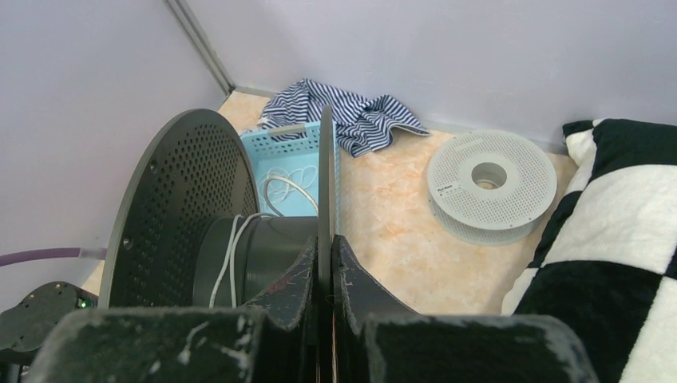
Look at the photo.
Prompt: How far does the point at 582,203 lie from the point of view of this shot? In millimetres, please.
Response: Estimated at 471 millimetres.

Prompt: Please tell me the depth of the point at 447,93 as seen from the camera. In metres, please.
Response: Looks like 0.689 metres.

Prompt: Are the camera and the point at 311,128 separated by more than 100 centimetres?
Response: no

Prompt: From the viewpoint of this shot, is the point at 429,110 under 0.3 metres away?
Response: no

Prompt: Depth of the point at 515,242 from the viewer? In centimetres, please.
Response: That's 57.1 centimetres.

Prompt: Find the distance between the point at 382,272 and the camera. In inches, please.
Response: Somewhere near 23.4 inches.

